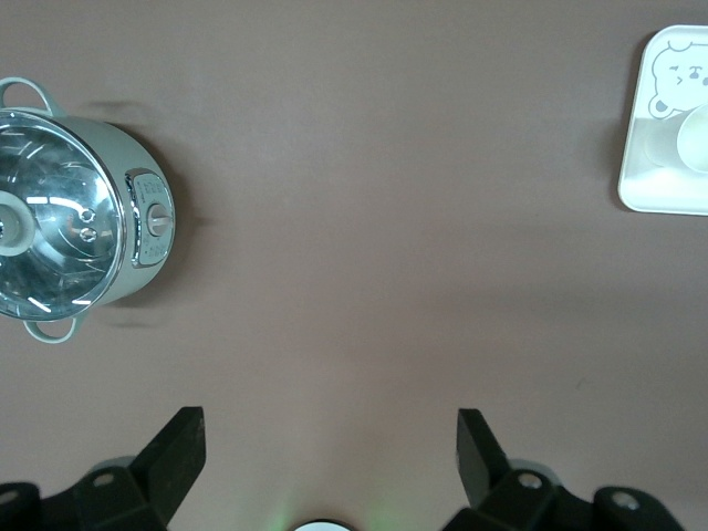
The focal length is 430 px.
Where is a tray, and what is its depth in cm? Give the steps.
Pixel: (642, 187)
Edges: (663, 30), (663, 212)
Size in pixels = 212 − 30 = 182 px
Actual size ≈ 22.1 cm
Distance = focal length × actual size / size in pixels = 430 × 22.1 / 182 = 52.2 cm
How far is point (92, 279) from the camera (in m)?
0.539
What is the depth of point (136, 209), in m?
0.497
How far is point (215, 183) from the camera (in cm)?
59.8
